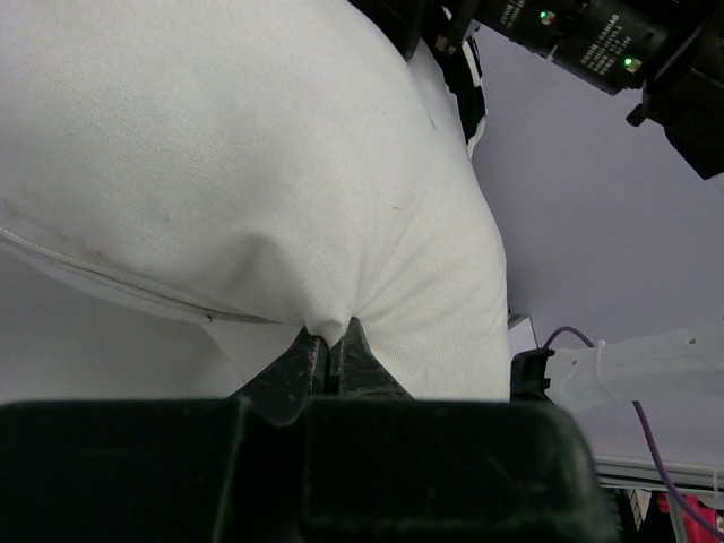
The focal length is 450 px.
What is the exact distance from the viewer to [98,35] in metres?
0.121

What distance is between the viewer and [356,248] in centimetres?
13.2

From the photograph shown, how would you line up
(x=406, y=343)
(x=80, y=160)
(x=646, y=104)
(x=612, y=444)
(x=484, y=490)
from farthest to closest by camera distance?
(x=612, y=444)
(x=646, y=104)
(x=406, y=343)
(x=80, y=160)
(x=484, y=490)

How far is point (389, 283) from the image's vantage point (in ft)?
0.491

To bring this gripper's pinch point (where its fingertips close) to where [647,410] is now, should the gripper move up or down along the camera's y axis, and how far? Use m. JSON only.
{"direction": "down", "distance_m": 0.207}

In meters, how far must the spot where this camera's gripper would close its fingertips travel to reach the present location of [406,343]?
0.024

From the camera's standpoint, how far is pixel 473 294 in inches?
6.92

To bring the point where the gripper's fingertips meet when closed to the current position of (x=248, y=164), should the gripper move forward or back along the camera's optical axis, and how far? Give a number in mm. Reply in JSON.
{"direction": "back", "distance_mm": 22}

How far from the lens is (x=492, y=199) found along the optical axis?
847 millimetres

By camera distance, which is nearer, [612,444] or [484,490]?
[484,490]

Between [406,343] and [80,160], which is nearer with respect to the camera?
[80,160]

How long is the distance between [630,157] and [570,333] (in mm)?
317

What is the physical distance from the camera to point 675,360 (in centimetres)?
42.4

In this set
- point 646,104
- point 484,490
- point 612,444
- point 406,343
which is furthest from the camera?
point 612,444

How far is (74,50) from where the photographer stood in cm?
11.9

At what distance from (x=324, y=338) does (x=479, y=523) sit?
9.3cm

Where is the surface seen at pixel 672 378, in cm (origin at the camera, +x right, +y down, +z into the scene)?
(31.1, 10.0, 42.8)

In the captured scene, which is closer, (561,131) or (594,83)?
(594,83)

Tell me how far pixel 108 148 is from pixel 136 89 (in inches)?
0.70

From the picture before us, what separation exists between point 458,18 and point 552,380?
0.413 meters

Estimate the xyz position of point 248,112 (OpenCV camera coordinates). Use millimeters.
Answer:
(-31, -48, 130)

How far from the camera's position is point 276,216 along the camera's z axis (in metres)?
0.126

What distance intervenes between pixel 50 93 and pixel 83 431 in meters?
0.118

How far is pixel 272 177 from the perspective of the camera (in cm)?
12.8

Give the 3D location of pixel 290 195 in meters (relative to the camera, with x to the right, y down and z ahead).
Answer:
(-0.018, -0.023, 0.128)

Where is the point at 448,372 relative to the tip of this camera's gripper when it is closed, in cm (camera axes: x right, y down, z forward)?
(4.0, 1.8, 1.1)

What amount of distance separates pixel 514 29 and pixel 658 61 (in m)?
0.085
